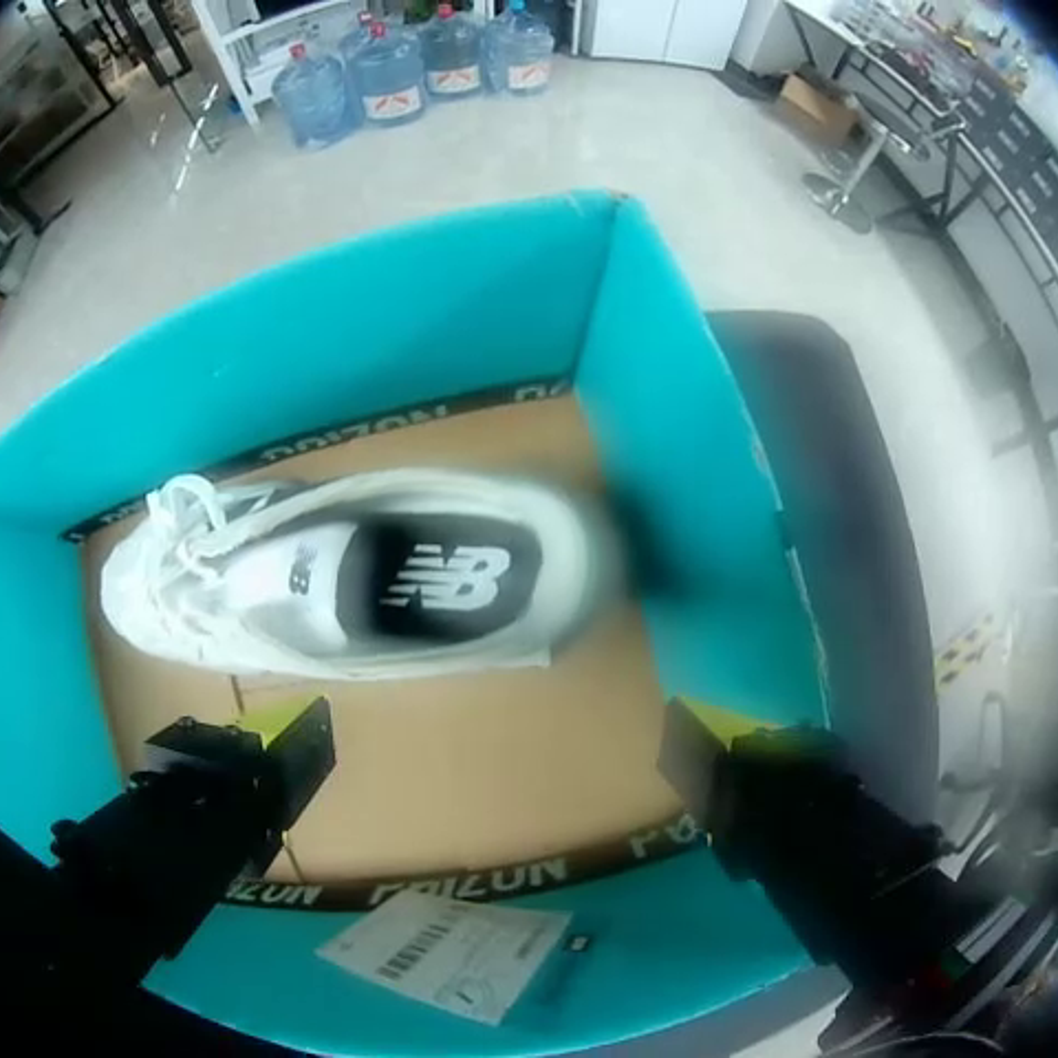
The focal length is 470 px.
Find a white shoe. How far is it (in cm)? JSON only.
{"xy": [389, 574], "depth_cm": 21.4}
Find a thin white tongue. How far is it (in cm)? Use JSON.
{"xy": [281, 583], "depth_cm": 16.3}
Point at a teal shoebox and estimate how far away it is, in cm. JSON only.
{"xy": [353, 331], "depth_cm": 16.8}
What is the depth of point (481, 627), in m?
0.203
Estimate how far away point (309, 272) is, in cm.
12.9
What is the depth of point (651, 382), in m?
0.159
